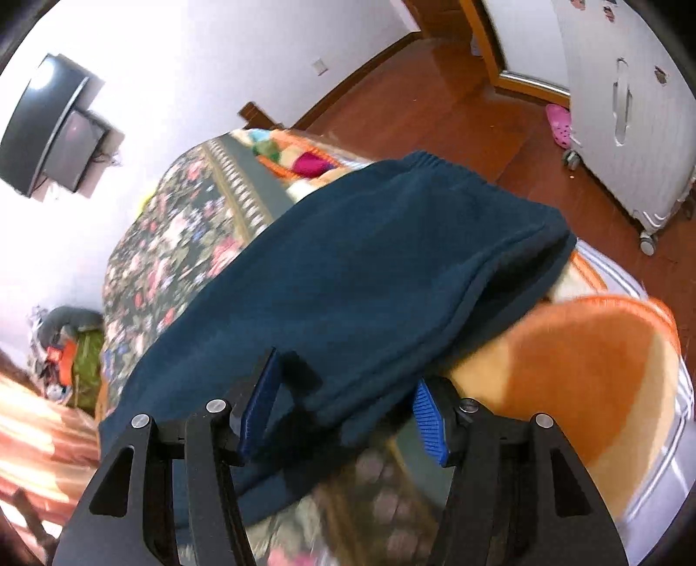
Guess how far the spot at (421, 294) is from the lens. In cm, please.

11.7 centimetres

Guess how far the spot at (407, 370) is from the lens. In cm, please.

9.8 centimetres

Guess how far the spot at (345, 183) is from the lens. In cm, please.

17.9 centimetres

